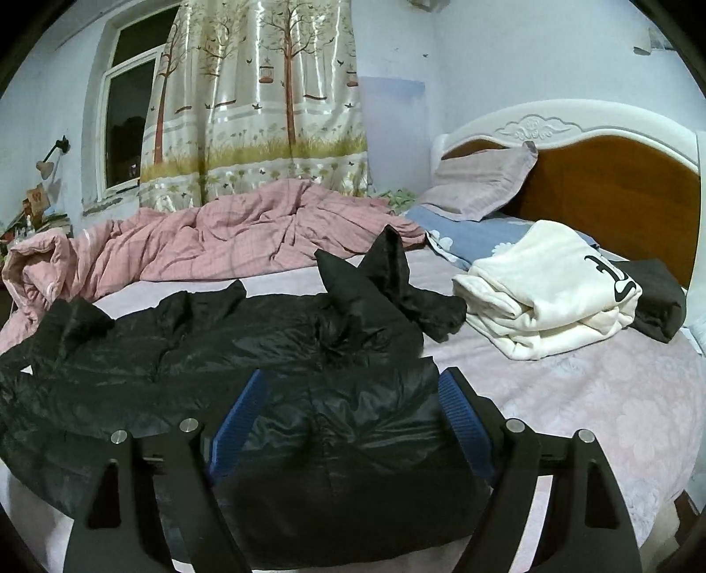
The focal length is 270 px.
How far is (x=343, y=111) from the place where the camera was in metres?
1.12

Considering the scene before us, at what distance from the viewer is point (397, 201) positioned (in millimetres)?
1359

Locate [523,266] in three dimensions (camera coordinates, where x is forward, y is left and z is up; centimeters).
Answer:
(35.1, -25.8, 4.7)

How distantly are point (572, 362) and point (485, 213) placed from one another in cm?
58.7

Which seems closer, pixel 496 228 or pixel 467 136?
pixel 496 228

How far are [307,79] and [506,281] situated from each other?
1336mm

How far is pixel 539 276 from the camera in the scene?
12.42 inches

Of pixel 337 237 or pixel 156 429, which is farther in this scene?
pixel 337 237

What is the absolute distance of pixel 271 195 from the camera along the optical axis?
81.7 centimetres

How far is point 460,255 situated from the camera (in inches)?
23.78

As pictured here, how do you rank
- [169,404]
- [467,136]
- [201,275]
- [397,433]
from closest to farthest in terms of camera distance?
[397,433] → [169,404] → [201,275] → [467,136]

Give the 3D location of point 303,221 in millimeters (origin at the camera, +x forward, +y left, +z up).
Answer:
(703, 132, 204)

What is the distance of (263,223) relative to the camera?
28.56 inches

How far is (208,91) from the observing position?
3.037 feet

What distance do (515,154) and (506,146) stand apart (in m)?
0.14

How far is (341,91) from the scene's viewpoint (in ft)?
3.54

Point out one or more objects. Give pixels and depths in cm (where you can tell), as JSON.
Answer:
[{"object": "black puffer jacket", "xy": [265, 353], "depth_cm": 28.6}, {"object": "bed", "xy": [574, 419]}]

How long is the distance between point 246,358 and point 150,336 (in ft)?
0.64
